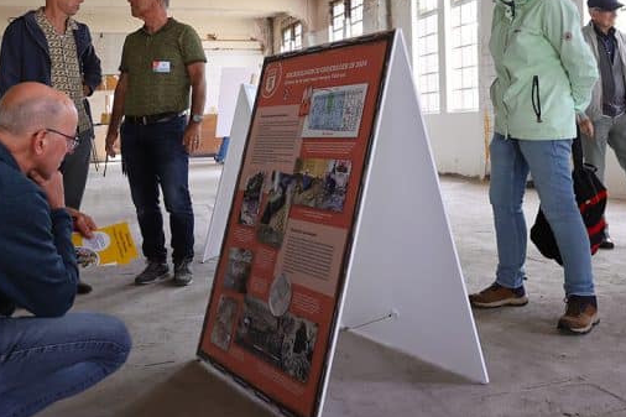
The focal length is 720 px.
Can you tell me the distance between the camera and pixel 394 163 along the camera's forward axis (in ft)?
7.89

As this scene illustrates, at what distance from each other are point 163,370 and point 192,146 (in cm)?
152

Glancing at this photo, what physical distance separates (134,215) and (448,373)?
5247 mm

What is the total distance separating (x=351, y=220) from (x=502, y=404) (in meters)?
0.78

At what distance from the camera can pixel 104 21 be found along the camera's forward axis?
59.3 feet

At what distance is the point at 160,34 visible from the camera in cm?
388

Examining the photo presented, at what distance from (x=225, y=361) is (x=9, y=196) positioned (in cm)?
107

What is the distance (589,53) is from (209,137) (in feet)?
54.3

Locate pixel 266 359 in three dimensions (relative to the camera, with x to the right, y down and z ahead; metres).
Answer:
(-0.14, 0.45, 2.25)

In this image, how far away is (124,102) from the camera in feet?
13.0

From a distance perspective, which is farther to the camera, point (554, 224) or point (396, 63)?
point (554, 224)

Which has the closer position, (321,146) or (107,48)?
(321,146)

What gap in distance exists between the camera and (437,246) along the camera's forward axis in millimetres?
2375

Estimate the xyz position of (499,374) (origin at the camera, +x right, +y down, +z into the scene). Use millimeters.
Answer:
(629, 551, 2493)

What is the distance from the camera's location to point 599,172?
477cm

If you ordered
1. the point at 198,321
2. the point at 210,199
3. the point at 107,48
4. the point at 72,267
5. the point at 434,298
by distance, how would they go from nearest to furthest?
the point at 72,267 → the point at 434,298 → the point at 198,321 → the point at 210,199 → the point at 107,48

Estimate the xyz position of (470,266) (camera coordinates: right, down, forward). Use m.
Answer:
(0.94, 0.33, 4.31)

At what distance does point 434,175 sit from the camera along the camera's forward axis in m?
2.36

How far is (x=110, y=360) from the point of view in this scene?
80.3 inches

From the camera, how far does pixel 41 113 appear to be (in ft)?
5.77

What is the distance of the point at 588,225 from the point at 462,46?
750 cm

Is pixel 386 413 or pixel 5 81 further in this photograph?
pixel 5 81

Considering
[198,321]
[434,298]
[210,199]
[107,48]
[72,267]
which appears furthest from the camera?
[107,48]
